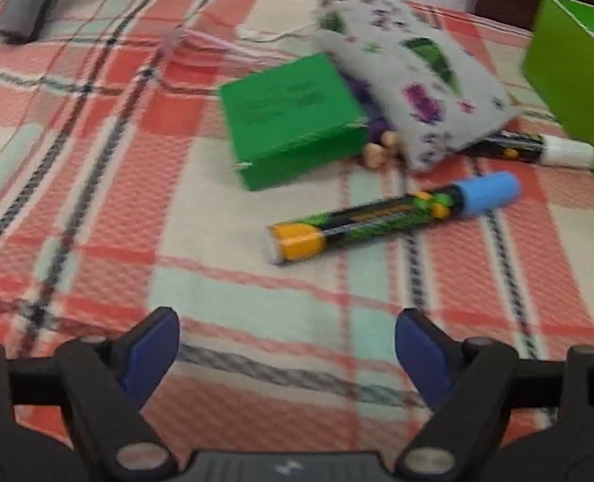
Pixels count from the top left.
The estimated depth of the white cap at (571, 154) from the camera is 254 millimeters.
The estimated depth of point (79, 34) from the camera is 296 millimeters.
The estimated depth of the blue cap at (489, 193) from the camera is 221 millimeters.
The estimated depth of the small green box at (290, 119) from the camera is 209 millimeters.
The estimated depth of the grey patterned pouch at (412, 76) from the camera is 232 millimeters.
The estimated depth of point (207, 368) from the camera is 161 millimeters.
